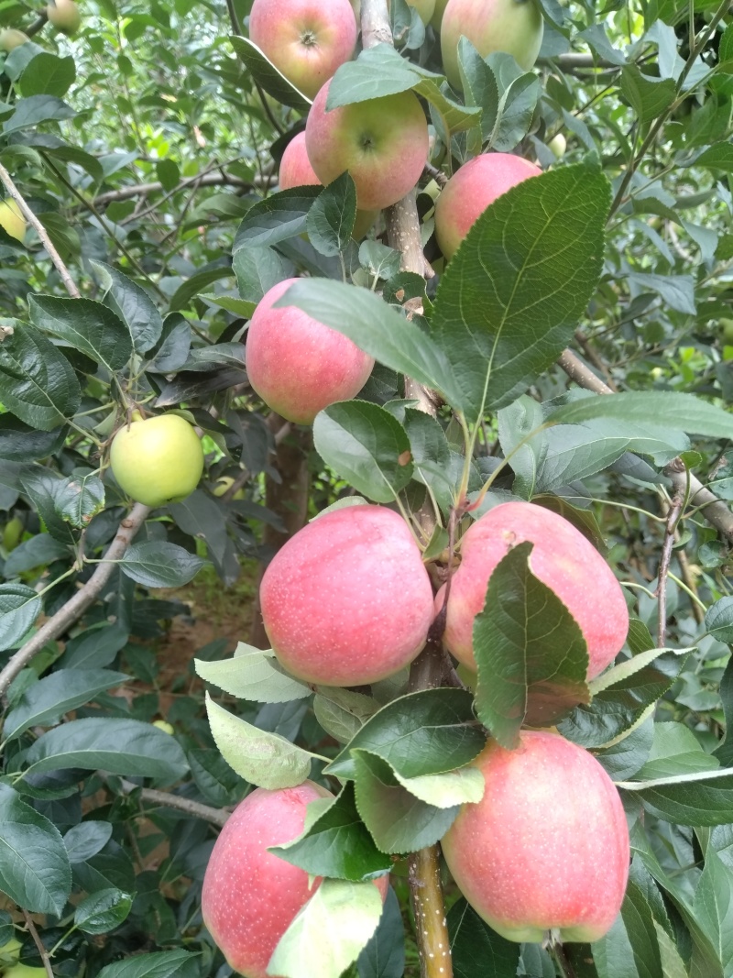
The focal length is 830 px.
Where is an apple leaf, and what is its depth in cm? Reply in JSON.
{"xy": [520, 285], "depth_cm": 31.7}
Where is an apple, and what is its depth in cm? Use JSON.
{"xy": [542, 842], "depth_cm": 32.0}
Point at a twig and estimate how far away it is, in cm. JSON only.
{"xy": [665, 567], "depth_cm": 46.7}
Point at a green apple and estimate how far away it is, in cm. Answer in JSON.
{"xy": [158, 460], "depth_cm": 53.8}
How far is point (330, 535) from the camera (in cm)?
35.0
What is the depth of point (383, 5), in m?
0.537
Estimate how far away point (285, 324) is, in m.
0.435
